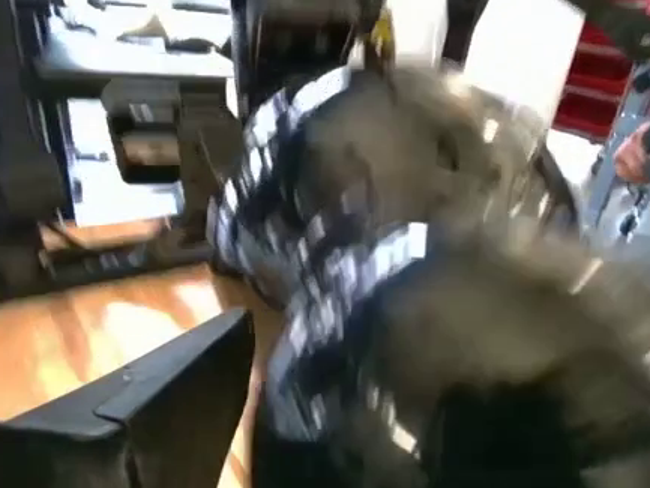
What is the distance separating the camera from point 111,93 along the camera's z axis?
0.250 meters

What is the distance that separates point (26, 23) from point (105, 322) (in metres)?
0.304

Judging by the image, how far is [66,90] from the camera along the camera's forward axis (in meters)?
0.488

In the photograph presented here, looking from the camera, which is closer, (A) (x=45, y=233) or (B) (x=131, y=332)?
(B) (x=131, y=332)

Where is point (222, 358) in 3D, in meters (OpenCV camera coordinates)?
(-0.018, 0.020, 0.087)

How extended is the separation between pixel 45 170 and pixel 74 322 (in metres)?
0.163

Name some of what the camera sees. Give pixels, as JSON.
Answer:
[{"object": "shade", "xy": [461, 274]}]

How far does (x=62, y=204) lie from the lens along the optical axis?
53.2cm

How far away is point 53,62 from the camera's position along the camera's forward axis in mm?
478

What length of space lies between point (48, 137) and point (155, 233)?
0.206m

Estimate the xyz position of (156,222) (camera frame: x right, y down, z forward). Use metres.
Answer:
(-0.238, -0.030, 0.699)

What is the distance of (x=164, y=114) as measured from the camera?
0.254m

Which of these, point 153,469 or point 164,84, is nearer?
point 153,469

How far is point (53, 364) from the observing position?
0.478 m

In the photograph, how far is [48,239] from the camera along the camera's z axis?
24.33 inches

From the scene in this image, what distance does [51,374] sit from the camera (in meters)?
0.466

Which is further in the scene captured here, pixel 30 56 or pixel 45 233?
pixel 45 233

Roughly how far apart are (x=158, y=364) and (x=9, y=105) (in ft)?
1.604
